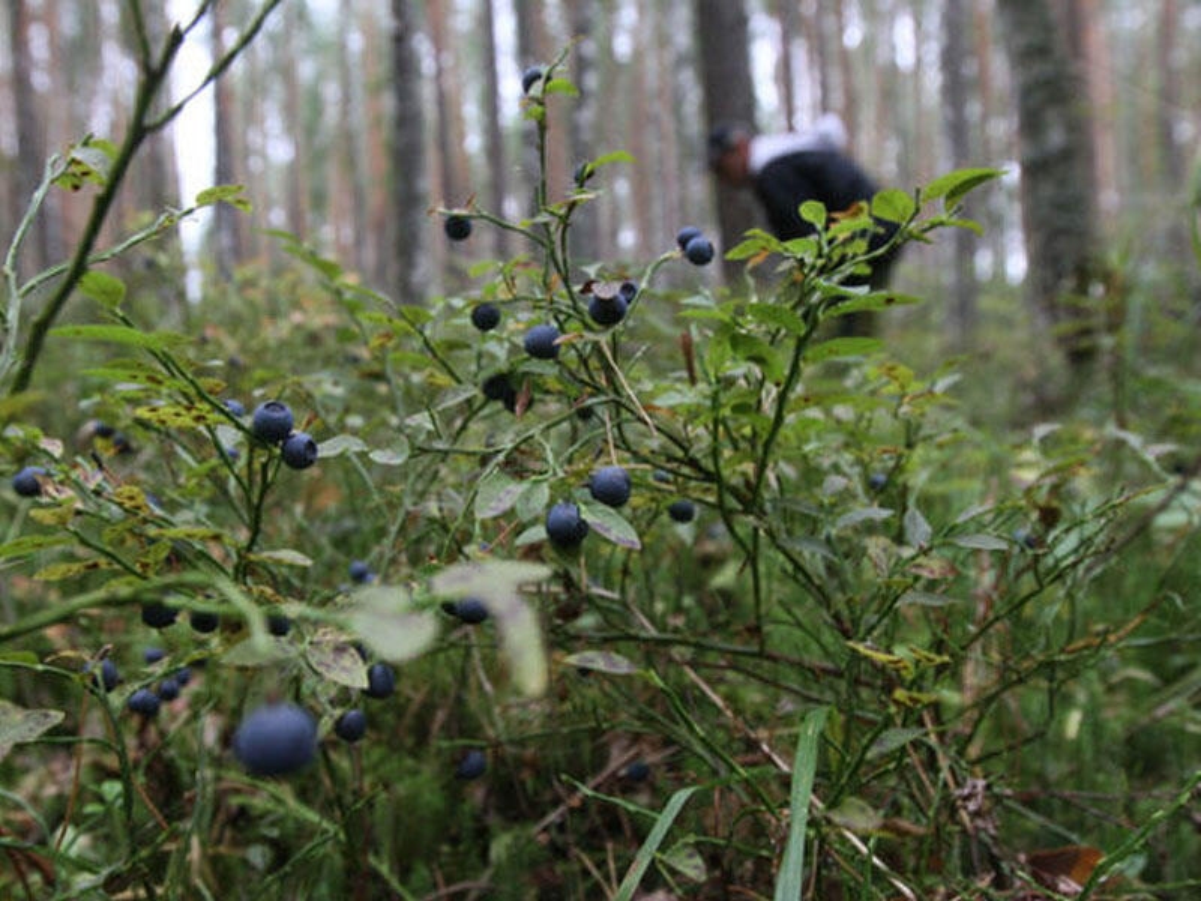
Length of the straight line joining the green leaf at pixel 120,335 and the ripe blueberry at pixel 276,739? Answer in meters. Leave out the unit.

0.075

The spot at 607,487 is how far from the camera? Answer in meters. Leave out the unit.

0.172

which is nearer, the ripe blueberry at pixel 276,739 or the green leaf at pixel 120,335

ripe blueberry

